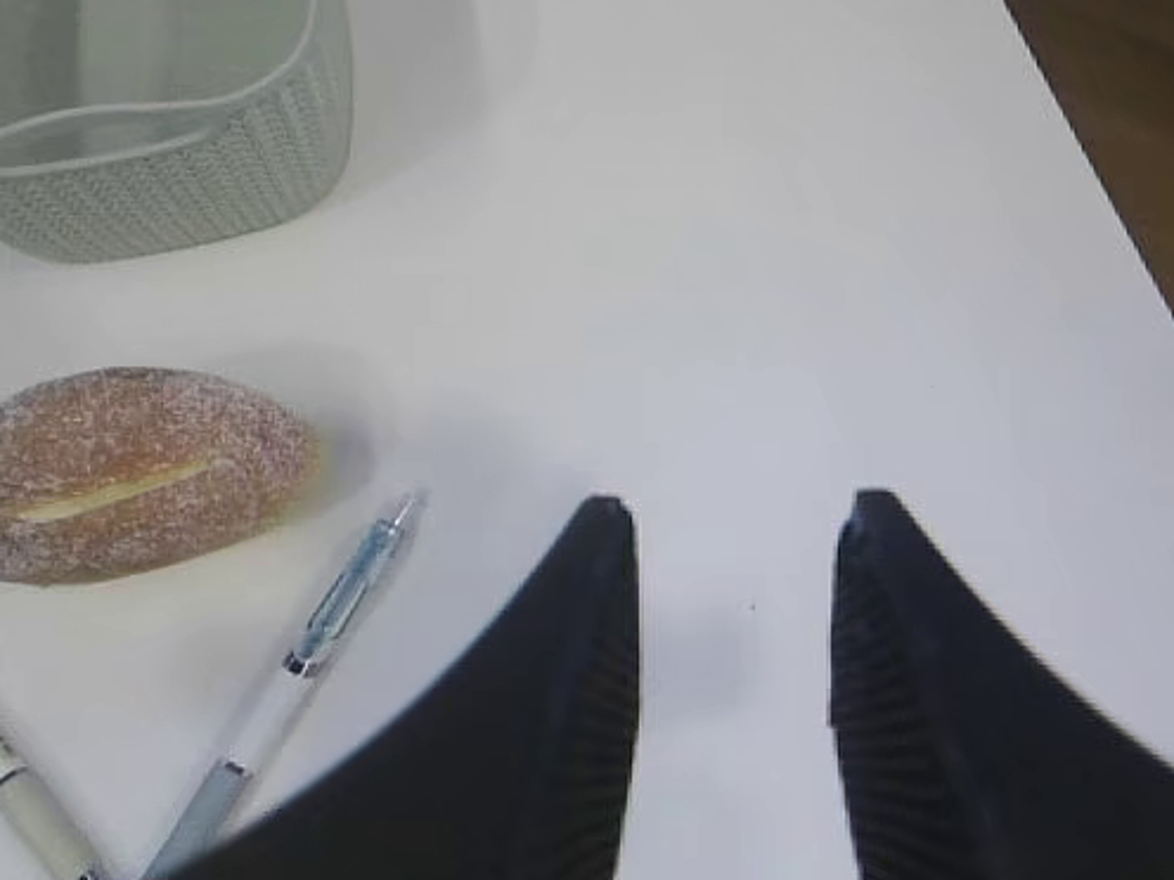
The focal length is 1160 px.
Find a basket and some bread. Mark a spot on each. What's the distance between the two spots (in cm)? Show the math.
Basket: pixel (164, 50), depth: about 49.7 cm
Bread: pixel (117, 471), depth: about 34.5 cm
Offset in the image plane: about 16.6 cm
Depth offset = 49.7 - 34.5 = 15.2 cm
Total distance = sqrt(offset in the image plane^2 + depth offset^2) = sqrt(16.6^2 + 15.2^2) = 22.5 cm
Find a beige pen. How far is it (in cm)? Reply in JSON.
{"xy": [8, 779], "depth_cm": 34.5}
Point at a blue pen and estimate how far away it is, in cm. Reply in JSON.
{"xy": [292, 684], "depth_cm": 36.3}
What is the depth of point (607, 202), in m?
0.470
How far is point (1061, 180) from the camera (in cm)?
48.7
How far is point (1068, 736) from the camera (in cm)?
7.5
